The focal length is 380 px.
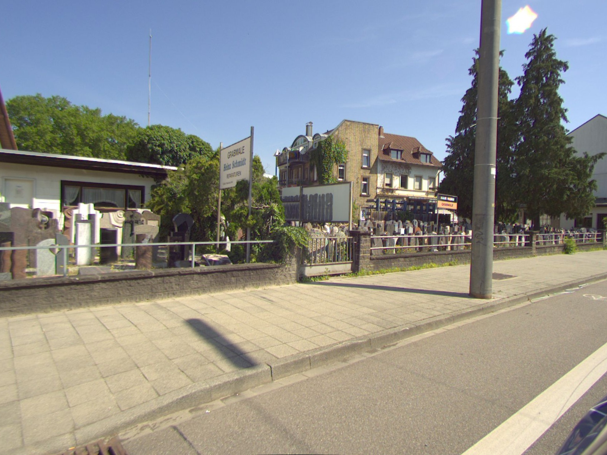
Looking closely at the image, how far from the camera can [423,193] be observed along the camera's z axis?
46.8 metres

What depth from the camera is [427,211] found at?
33924mm

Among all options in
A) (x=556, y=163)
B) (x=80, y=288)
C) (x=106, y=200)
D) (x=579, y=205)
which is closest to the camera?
(x=80, y=288)

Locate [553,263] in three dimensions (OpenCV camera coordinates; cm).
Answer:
(862, 119, 1307)

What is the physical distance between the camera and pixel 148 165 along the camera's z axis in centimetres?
1451

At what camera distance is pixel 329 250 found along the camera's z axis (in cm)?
875

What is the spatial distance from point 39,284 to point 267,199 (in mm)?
7146

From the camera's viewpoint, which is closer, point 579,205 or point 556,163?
point 556,163

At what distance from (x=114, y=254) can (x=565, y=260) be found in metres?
15.0

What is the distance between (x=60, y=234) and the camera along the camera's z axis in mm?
8797

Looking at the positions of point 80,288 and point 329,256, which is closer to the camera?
point 80,288

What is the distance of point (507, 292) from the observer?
7651mm

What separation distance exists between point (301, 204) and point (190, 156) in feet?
10.1

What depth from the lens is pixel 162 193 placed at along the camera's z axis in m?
9.34

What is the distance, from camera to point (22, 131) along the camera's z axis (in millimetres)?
65656

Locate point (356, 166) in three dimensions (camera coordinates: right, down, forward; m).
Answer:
(5.99, -6.63, 42.55)

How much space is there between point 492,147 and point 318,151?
55.9 ft

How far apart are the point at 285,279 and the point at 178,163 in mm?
4035

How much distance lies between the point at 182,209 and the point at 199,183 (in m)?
1.38

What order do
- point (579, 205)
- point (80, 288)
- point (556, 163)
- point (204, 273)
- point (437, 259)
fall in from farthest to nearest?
point (579, 205)
point (556, 163)
point (437, 259)
point (204, 273)
point (80, 288)

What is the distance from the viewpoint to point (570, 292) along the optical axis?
335 inches

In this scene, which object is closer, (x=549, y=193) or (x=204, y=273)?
(x=204, y=273)

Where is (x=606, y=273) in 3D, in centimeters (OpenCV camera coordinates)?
(922, 135, 1156)
